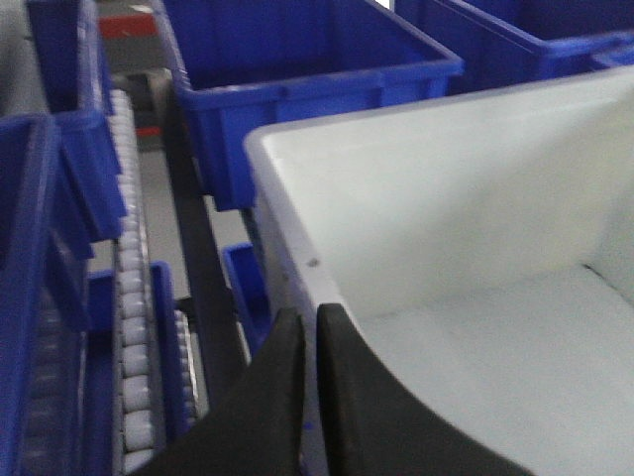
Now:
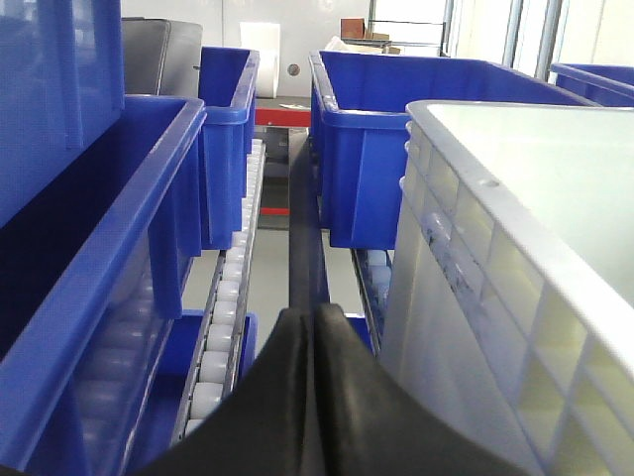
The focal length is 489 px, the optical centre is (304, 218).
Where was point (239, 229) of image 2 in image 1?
[125, 214]
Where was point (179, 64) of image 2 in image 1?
[9, 38]
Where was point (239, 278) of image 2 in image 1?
[136, 267]
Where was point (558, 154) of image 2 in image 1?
[379, 151]
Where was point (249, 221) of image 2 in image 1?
[133, 198]
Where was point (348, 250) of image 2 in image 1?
[233, 210]
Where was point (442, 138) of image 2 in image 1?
[277, 194]
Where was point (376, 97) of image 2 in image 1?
[232, 29]
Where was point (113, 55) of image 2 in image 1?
out of view
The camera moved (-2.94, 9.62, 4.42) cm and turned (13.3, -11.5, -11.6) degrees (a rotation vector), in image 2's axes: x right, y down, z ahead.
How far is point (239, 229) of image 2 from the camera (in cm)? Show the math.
In image 1: (125, 214)
Lens distortion: small
Corrected for the turn = (125, 214) rotated by (-13.3, 11.5, 11.6) degrees = (221, 301)
Disparity in y = 301 - 229 = 72 px
Pixels from centre = 301 - 218 = 83 px
Depth = (focal length * move down - pixels from centre * move ahead) / disparity = (489 * 9.62 - 83 * 4.42) / 72 = (4704.18 - 366.86) / 72 = 4337.32 / 72 = 60.2 cm
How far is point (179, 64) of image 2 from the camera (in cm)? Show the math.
In image 1: (9, 38)
Lens distortion: small
Corrected for the turn = (9, 38) rotated by (-13.3, 11.5, 11.6) degrees = (167, 130)
Disparity in y = 130 - 64 = 66 px
Pixels from centre = 130 - 218 = -88 px
Depth = (focal length * move down - pixels from centre * move ahead) / disparity = (489 * 9.62 - (-88) * 4.42) / 66 = (4704.18 - (-388.96)) / 66 = 5093.14 / 66 = 77.2 cm
